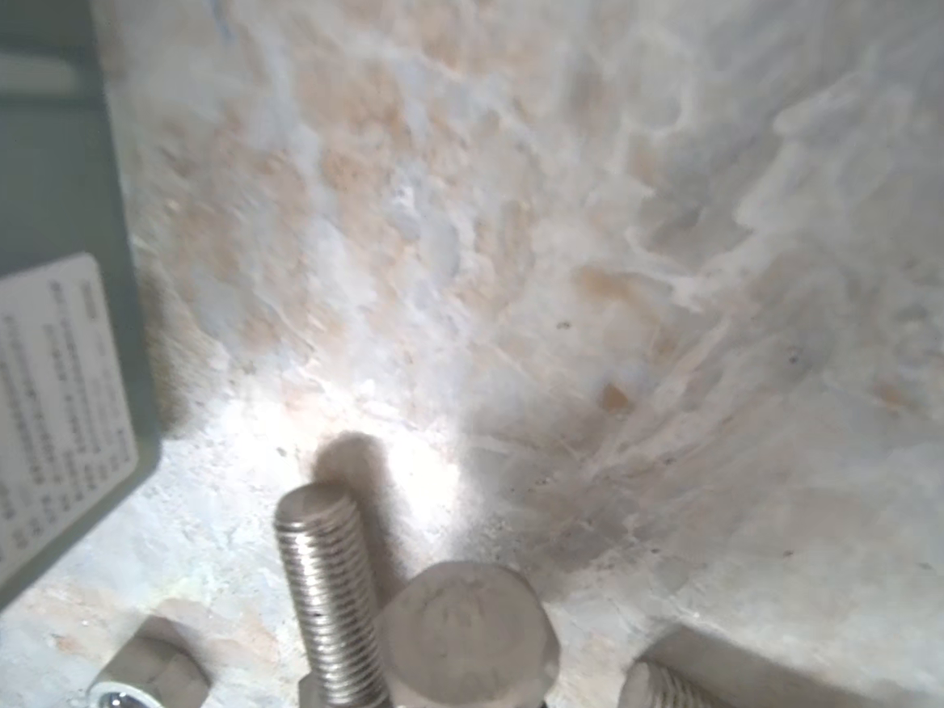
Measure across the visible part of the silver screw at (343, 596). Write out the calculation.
True span ≈ 1.4 cm
Edges: (294, 607), (374, 590)
Span in pixels = √((374 - 294)² + (607 - 590)²) = 82 px
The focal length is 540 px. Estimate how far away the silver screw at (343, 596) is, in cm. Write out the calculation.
Distance = focal length · true span / span in pixels = 540 · 1.4 / 82 = 9.2 cm
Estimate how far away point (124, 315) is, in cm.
8.8
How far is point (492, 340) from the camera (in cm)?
8.8
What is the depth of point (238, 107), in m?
0.080
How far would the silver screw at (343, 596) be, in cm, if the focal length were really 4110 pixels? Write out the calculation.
Distance = focal length · true span / span in pixels = 4110 · 1.4 / 82 = 70.2 cm
